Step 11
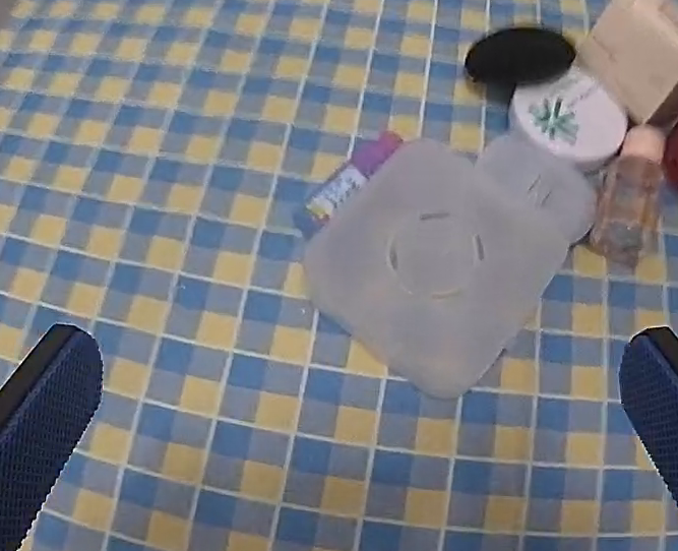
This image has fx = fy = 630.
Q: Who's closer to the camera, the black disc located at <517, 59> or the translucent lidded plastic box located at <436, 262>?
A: translucent lidded plastic box
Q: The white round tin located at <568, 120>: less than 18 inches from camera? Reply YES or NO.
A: YES
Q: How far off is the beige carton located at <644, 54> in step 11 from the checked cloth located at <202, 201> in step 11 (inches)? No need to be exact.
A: 8
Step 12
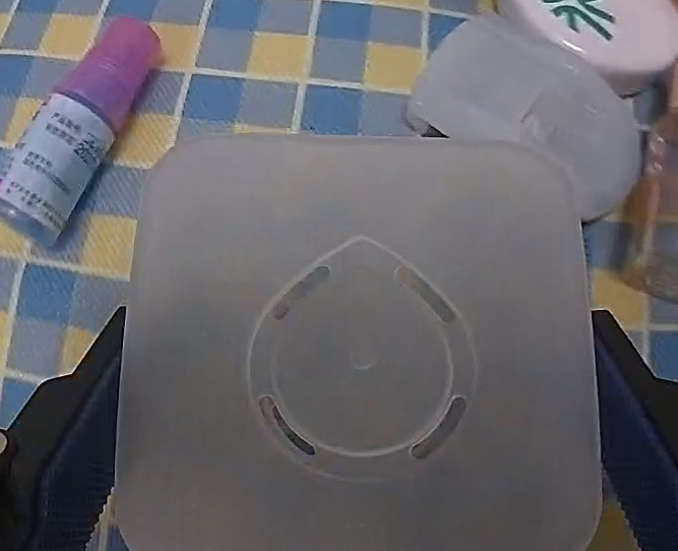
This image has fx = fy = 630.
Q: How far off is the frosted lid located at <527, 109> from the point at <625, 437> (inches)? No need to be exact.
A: 3
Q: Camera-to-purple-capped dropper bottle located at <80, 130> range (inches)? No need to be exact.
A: 5
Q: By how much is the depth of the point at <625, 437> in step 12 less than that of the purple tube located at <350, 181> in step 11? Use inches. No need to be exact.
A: 6
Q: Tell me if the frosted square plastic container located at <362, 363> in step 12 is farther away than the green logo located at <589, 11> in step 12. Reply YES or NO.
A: NO
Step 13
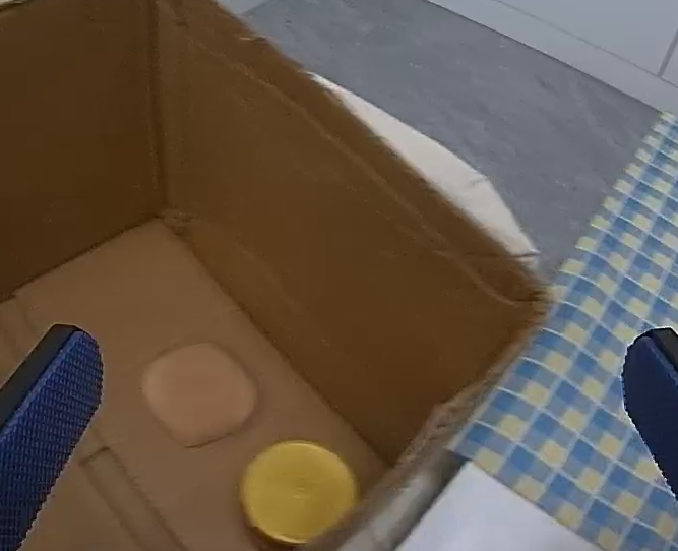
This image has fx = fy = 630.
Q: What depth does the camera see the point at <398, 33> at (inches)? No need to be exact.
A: 54
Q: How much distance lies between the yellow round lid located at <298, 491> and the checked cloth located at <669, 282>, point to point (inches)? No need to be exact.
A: 12
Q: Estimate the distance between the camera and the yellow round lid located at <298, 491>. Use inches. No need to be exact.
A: 12
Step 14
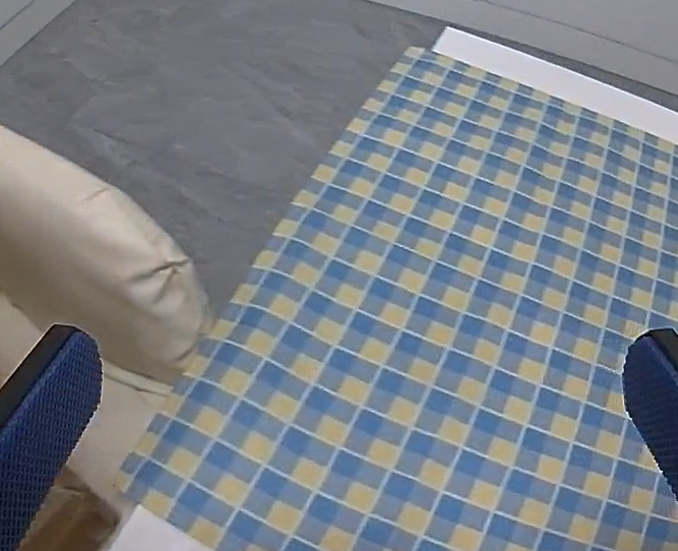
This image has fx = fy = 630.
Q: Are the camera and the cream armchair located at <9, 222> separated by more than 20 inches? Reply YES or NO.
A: NO
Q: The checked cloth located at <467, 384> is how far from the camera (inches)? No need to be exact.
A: 14
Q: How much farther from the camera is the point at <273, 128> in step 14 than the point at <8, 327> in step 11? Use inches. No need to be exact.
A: 33
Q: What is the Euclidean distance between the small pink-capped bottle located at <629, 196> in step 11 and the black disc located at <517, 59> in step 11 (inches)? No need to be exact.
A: 3
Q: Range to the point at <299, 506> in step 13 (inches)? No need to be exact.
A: 12
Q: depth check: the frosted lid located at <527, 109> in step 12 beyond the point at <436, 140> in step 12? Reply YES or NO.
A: YES
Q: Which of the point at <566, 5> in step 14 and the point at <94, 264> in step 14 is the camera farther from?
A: point at <566, 5> in step 14
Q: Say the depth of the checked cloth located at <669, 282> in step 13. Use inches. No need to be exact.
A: 17
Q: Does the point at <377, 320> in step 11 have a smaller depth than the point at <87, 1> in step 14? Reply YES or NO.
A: YES
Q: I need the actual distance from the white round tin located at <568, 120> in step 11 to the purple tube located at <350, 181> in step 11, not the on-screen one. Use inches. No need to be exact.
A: 4
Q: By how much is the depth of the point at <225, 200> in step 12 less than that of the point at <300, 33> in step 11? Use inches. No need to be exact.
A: 8
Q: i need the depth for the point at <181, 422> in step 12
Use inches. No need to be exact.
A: 4
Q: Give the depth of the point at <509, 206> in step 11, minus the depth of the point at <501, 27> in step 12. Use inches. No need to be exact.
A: 4
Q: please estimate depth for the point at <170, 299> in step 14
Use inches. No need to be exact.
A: 13
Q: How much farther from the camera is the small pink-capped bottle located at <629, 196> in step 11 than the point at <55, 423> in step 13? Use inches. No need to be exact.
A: 6
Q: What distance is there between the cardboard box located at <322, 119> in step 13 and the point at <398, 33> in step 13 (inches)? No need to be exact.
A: 48
